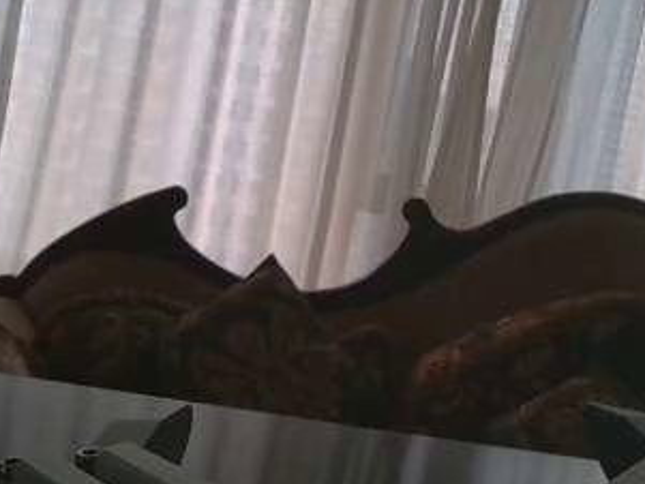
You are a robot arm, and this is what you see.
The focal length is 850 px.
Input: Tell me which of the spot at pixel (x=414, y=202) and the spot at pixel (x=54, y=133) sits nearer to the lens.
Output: spot at pixel (x=414, y=202)
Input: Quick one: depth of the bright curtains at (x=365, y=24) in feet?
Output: 8
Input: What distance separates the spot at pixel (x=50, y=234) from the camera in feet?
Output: 8
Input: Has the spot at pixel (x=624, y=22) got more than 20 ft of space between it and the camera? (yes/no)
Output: No
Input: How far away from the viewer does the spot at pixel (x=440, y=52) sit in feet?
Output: 8
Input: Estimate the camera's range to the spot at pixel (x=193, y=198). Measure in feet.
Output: 8
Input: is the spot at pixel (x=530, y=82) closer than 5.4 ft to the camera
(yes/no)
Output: No
